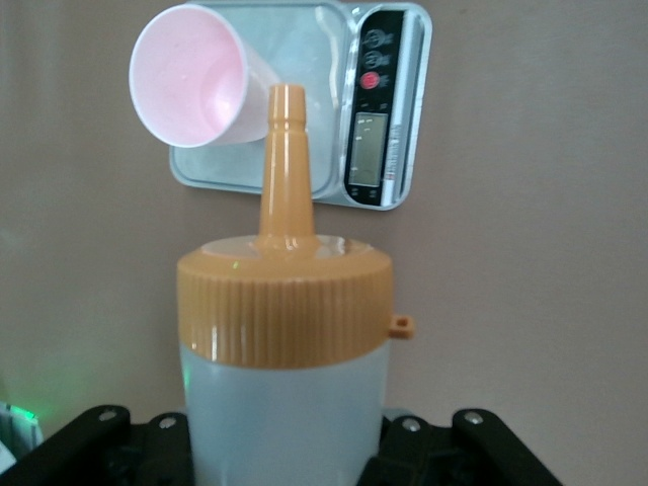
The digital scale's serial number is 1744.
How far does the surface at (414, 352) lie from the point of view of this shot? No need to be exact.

34 cm

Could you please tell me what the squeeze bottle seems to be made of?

It seems to be made of plastic.

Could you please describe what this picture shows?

A gripper holds a translucent squeeze bottle with an orange-brown nozzle cap above a plain surface, where a pink cup lies on its side on a silver digital scale.

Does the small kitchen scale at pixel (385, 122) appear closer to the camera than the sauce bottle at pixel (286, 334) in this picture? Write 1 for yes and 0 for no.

0

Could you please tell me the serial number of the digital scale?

1744

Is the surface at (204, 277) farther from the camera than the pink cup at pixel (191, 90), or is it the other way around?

the pink cup at pixel (191, 90)

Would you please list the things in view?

Squeeze bottle, pink cup, digital scale, black gripper fingers

